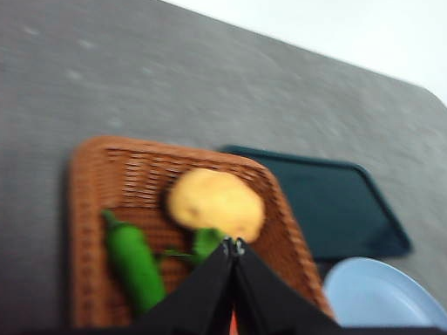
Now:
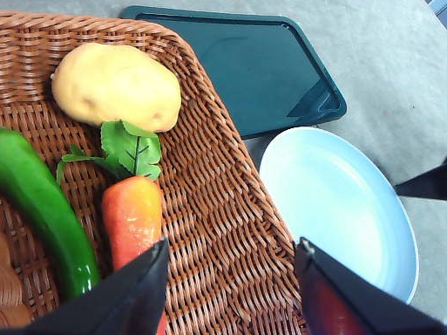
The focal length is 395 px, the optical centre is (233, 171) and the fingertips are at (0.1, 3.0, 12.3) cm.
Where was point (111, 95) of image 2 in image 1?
[210, 209]
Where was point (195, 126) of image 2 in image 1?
[273, 243]
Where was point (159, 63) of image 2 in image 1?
[249, 188]
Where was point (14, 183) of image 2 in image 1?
[129, 266]
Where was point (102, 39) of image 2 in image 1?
[207, 166]
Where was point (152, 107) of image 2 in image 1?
[239, 222]
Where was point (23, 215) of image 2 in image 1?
[128, 293]
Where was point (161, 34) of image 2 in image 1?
[252, 167]
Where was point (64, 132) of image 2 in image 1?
[166, 234]
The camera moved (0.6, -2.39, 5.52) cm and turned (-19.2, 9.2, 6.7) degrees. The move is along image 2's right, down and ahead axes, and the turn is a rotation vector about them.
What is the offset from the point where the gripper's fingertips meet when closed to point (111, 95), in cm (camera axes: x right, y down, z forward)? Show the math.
Same point in image 1: (210, 209)
Lens distortion: small
Without the rotation = (210, 209) rotated by (19.2, -9.2, -6.7) degrees = (140, 81)
Disparity in x = 140 - 111 = 29 px
Pixels from centre = 140 - 233 = -93 px
Depth = (focal length · move right - pixels from centre · move ahead) / disparity = (395 · 0.6 - (-93) · 5.52) / 29 = (237 - (-513.36)) / 29 = 750.36 / 29 = 25.9 cm
Right of the camera = (x - centre x) · depth / focal length = (111 - 233) · 25.9 / 395 = -8.0 cm
Down from the camera = (y - centre y) · depth / focal length = (95 - 171) · 25.9 / 395 = -5.0 cm
Offset = (right, down, depth) - fingertips = (-8.0, -5.0, 25.9) - (0.1, 3.0, 12.3) = (-8.1, -8.0, 13.6) cm
Between the fingers? no
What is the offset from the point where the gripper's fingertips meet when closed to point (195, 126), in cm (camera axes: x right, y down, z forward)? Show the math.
Same point in image 1: (273, 243)
Lens distortion: small
Without the rotation = (273, 243) rotated by (19.2, -9.2, -6.7) degrees = (209, 108)
Disparity in y = 108 - 126 = -18 px
Pixels from centre = 108 - 171 = -63 px
Depth = (focal length · move down - pixels from centre · move ahead) / disparity = (395 · (-2.39) - (-63) · 5.52) / (-18) = (-944.05 - (-347.76)) / (-18) = -596.29 / (-18) = 33.1 cm
Right of the camera = (x - centre x) · depth / focal length = (195 - 233) · 33.1 / 395 = -3.2 cm
Down from the camera = (y - centre y) · depth / focal length = (126 - 171) · 33.1 / 395 = -3.8 cm
Offset = (right, down, depth) - fingertips = (-3.2, -3.8, 33.1) - (0.1, 3.0, 12.3) = (-3.3, -6.8, 20.8) cm
Between the fingers? no
